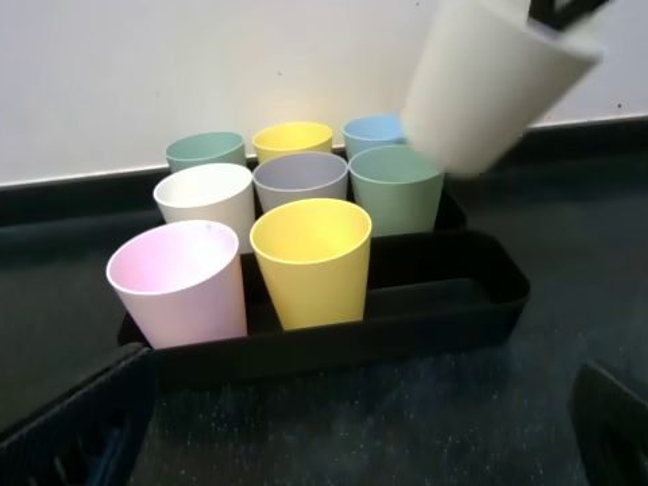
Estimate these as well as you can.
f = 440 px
**Does the white cup @ x=492, y=84 lie beyond 10 cm of the camera? (Y/N)**
Y.

**Estimate the distance that separates the tray @ x=458, y=289 and pixel x=293, y=402. Round it. Tell me briefly.**
Estimated: 16 cm.

**I need the actual distance from pixel x=555, y=338 to the white cup @ x=492, y=84, not the on-screen one. Round it. Tell me briefly.**
Estimated: 18 cm.

**how far between pixel x=239, y=65 and pixel x=6, y=38
Round it. Tell me briefly.**
Just about 22 cm.

**Which of these two is further from the camera: the tray @ x=458, y=289, pixel x=123, y=43? Answer in a sentence.**
Pixel x=123, y=43 is more distant.

**Distance of pixel x=239, y=65 from the lens? Round it. Answer in a sentence.**
It's 46 cm away.

**Check whether the distance from the camera to pixel x=555, y=338 exceeds 40 cm. (Y/N)**
N.

